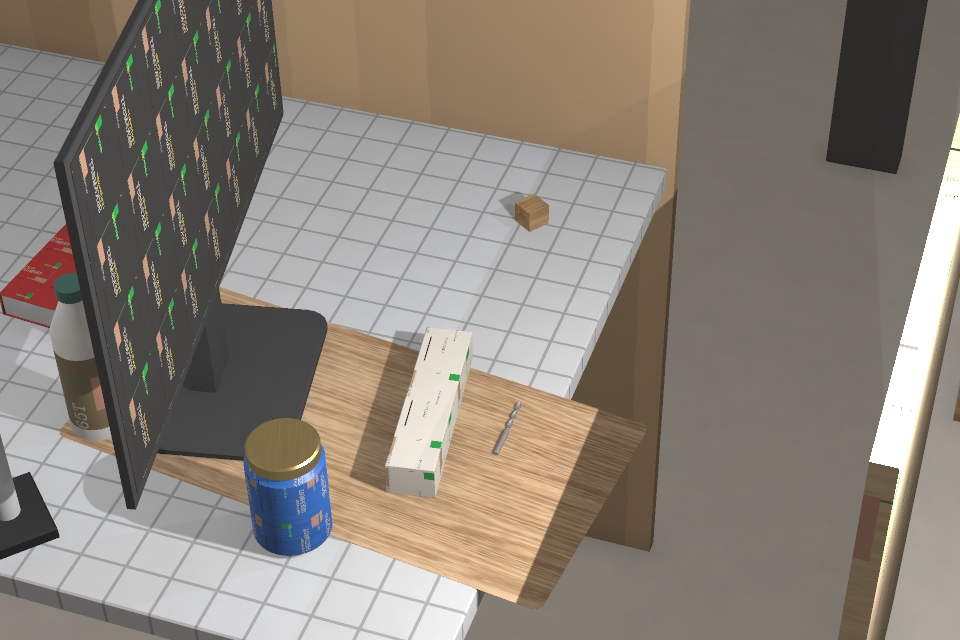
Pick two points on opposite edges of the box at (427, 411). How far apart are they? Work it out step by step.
True span: about 5.3 cm
Edges: (403, 405), (455, 419)
Span in pixels = sqrt((455 - 403)^2 + (419 - 405)^2) = 54 px
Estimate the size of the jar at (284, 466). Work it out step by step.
True span: about 12.7 cm
Edges: (278, 419), (297, 554)
Span in pixels = sqrt((297 - 278)^2 + (554 - 419)^2) = 136 px
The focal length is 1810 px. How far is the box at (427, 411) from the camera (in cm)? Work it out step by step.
Depth = focal length * true span / span in pixels = 1810 * 5.3 / 54 = 177.6 cm
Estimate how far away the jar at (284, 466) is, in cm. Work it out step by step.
Depth = focal length * true span / span in pixels = 1810 * 12.7 / 136 = 169.0 cm
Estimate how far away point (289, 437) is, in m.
1.62
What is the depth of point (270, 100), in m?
1.91
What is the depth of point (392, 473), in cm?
170.6
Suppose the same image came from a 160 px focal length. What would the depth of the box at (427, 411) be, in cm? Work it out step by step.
Depth = focal length * true span / span in pixels = 160 * 5.3 / 54 = 15.7 cm
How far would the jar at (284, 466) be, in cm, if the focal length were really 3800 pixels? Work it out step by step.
Depth = focal length * true span / span in pixels = 3800 * 12.7 / 136 = 354.9 cm
